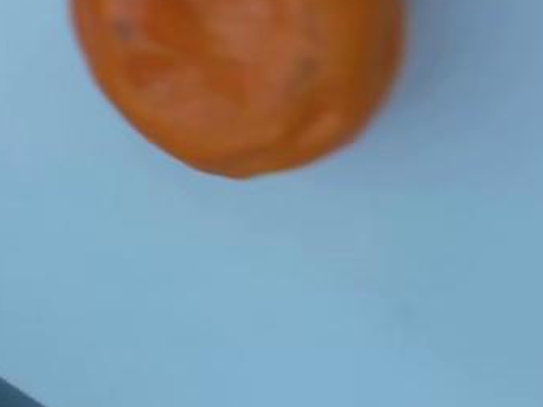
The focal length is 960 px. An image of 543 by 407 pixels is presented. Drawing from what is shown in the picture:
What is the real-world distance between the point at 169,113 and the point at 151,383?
0.102 metres

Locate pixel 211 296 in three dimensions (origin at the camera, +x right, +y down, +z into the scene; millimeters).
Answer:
(-17, 26, 268)

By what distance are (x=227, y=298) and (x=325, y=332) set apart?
0.094ft

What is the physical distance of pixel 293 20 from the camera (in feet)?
0.621

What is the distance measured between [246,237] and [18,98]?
0.232 ft

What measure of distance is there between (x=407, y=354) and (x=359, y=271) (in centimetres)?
2.8

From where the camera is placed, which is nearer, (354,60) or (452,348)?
(354,60)

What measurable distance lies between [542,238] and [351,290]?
51mm

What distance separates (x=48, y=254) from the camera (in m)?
0.268

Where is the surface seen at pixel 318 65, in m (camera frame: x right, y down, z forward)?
(0.009, -0.027, 0.193)

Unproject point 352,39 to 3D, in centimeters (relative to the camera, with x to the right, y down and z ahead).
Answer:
(1.6, -3.2, 19.3)

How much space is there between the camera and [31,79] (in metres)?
0.254

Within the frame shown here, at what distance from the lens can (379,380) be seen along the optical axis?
10.60 inches

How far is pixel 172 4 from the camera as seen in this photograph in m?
0.194

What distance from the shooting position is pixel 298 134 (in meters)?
0.202

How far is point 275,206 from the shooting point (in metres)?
0.258

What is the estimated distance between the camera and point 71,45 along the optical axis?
25.1cm

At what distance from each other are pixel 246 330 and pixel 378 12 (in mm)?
105

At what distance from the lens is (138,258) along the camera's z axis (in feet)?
0.871

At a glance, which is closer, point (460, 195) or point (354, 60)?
point (354, 60)

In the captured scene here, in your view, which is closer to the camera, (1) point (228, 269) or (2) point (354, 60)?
(2) point (354, 60)
